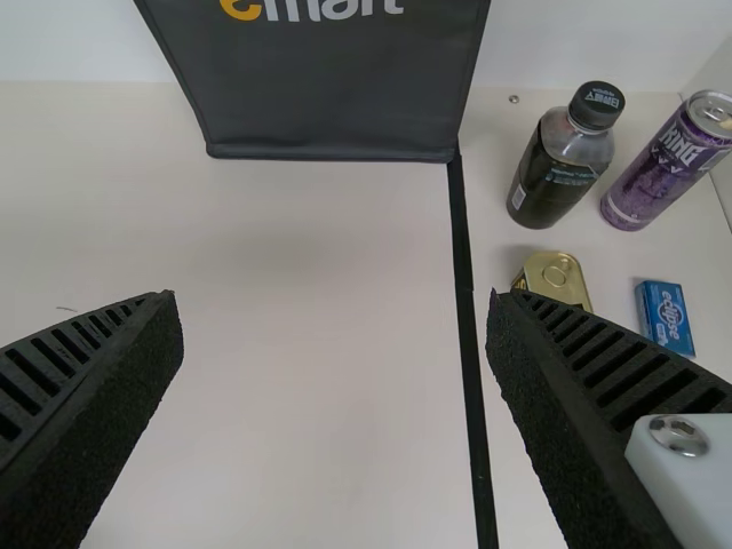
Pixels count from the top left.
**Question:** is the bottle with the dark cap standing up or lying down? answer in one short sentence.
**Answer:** the bottle is standing upright.

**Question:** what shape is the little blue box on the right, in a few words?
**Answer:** a small rectangular box

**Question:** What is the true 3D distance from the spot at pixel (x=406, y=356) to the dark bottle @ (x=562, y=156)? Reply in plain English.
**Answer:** I get 234mm.

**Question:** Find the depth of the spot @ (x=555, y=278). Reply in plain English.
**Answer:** The camera is 430mm from the spot @ (x=555, y=278).

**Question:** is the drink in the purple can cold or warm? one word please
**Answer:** can't tell

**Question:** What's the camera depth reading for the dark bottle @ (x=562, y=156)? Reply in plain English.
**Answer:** Depth: 399mm.

